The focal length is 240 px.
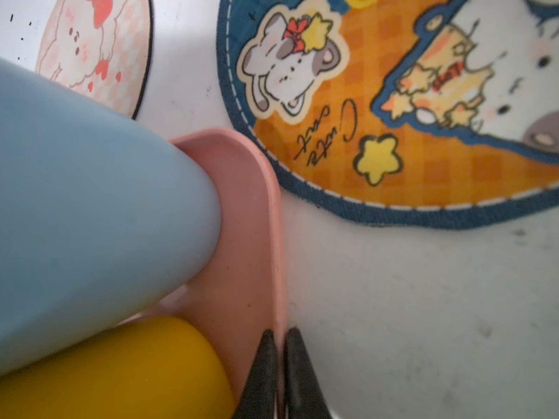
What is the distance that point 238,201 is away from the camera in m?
0.109

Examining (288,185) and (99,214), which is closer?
(99,214)

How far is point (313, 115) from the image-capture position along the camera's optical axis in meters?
0.097

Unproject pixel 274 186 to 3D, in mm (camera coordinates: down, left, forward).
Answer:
(-9, 2, 97)

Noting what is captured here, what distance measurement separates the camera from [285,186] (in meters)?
0.101

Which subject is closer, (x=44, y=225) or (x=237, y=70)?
(x=44, y=225)

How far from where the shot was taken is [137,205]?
0.242 ft

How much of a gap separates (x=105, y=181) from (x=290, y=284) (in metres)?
0.073

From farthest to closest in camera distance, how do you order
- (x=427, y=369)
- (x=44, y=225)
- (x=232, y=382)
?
1. (x=232, y=382)
2. (x=427, y=369)
3. (x=44, y=225)

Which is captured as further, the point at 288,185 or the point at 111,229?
the point at 288,185

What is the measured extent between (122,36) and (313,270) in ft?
0.642

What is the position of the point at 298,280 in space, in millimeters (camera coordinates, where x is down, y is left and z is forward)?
(28, -8, 98)

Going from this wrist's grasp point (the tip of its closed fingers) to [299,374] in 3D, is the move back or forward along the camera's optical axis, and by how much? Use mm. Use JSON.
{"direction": "back", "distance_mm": 25}

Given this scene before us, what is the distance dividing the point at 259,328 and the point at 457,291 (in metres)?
0.074

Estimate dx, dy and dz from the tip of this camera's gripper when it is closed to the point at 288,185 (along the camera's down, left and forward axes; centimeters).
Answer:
(-5.9, -0.3, 0.5)

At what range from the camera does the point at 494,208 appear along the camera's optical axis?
70 mm

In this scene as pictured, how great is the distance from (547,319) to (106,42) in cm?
27.1

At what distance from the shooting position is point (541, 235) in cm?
6.6

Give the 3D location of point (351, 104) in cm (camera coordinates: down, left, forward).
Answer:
(-3.7, -2.8, 9.0)

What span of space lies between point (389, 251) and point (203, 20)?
5.77 inches

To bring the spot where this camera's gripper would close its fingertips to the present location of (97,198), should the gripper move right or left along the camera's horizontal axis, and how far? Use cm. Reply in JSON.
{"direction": "left", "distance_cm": 5.1}

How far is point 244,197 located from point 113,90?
0.137 meters

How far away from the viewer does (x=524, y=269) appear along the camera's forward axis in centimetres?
6.7

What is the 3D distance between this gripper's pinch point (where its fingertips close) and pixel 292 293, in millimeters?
18

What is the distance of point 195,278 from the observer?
0.121 m

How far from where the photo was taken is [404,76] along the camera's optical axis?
0.082 m

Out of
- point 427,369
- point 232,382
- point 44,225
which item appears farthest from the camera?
point 232,382
